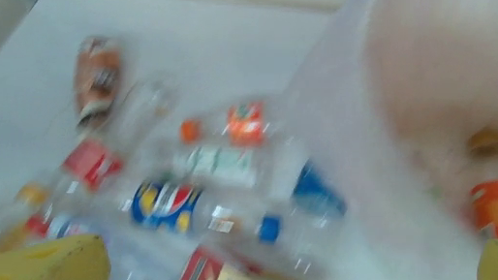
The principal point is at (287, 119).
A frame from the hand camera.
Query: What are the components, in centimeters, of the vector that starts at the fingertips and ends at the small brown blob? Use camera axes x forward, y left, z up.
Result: (36.6, -23.9, 0.6)
